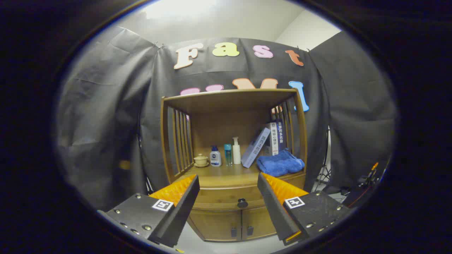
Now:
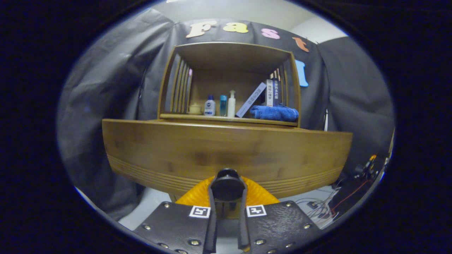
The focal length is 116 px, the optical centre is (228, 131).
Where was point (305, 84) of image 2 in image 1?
[306, 107]
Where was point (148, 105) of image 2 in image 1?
[152, 155]
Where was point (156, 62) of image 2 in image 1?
[148, 106]
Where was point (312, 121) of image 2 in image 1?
[316, 146]
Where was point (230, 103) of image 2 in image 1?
[235, 150]
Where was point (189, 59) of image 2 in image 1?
[183, 108]
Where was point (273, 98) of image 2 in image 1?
[278, 143]
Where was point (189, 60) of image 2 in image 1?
[183, 108]
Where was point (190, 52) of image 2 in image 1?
[183, 103]
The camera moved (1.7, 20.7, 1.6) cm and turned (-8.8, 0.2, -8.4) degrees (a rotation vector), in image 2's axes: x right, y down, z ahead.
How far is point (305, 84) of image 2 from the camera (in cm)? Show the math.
Same point in image 1: (306, 107)
Lens distortion: too large to triangulate
Depth by eye ≈ 68.9 cm
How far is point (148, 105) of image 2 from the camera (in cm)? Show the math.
Same point in image 1: (152, 155)
Lens distortion: too large to triangulate
Depth by eye ≈ 62.3 cm
